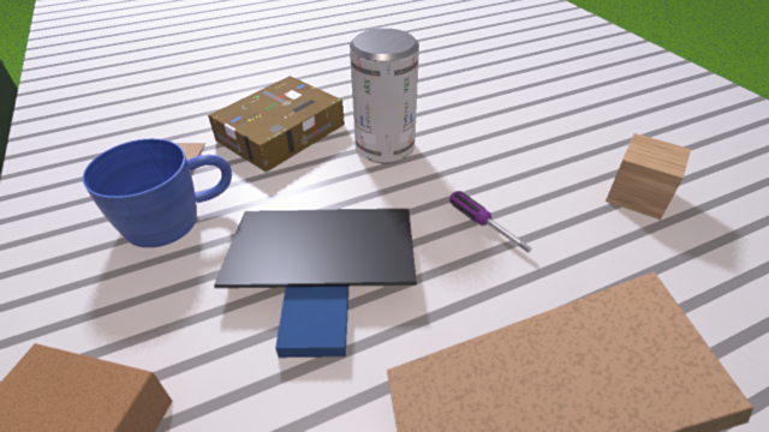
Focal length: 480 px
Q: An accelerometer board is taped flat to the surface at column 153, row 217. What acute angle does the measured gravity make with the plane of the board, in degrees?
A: 5°
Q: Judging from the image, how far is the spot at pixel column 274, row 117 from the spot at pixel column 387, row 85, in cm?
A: 14.1cm
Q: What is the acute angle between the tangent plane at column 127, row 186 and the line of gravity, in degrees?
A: 8°
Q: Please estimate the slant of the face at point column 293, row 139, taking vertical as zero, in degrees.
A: 0°
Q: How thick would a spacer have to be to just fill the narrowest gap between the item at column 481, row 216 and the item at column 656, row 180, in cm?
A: 11.1cm
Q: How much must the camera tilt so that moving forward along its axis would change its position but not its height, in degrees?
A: 44°
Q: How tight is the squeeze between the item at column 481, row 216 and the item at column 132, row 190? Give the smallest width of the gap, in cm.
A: 20.5cm
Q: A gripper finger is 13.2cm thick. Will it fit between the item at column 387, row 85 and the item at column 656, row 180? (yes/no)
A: yes
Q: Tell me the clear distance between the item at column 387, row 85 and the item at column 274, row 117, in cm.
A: 3.3cm
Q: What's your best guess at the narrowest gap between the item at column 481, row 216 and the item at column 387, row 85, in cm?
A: 7.8cm
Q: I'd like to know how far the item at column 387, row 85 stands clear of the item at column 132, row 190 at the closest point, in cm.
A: 13.3cm
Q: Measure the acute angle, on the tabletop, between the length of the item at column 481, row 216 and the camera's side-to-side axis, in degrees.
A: 51°
